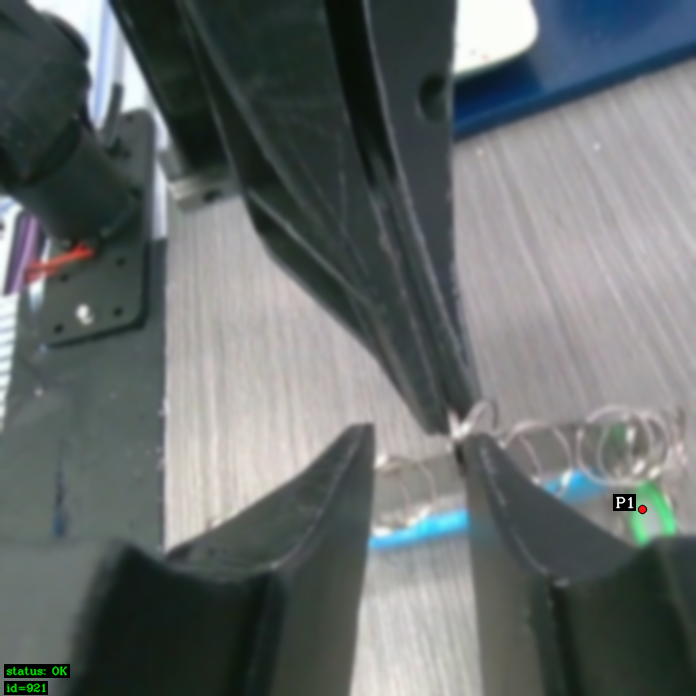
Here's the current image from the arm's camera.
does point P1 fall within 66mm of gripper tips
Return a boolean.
False

